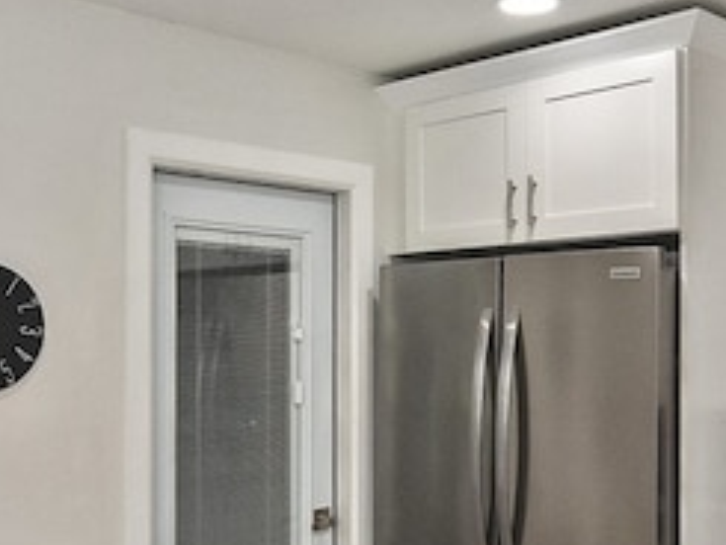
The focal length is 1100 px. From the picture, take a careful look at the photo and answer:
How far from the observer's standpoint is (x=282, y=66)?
3273 millimetres

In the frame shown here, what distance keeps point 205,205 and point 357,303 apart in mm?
570

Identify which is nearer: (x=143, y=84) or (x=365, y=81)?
(x=143, y=84)

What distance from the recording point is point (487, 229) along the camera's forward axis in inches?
128

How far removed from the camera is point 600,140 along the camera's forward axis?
3031 mm

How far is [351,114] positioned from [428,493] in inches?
46.7

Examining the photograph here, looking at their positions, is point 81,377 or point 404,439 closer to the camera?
point 81,377

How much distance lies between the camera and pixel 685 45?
9.51 ft

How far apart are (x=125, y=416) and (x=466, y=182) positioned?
1239 millimetres

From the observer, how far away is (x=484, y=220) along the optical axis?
3273 mm

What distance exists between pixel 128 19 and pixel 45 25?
24 cm

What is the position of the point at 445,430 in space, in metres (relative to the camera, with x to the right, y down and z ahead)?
(0.23, 0.45, 3.11)

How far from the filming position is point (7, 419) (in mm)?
2560

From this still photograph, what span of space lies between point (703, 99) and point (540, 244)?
55 centimetres

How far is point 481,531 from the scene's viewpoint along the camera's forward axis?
9.79 ft

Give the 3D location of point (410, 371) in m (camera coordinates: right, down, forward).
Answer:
(0.14, 0.30, 3.22)

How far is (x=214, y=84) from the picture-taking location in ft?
10.1

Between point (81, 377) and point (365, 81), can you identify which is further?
point (365, 81)

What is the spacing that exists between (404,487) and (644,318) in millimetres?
889

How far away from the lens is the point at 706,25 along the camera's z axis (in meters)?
2.90

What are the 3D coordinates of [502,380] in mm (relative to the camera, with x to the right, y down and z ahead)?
(369, 295, 2965)
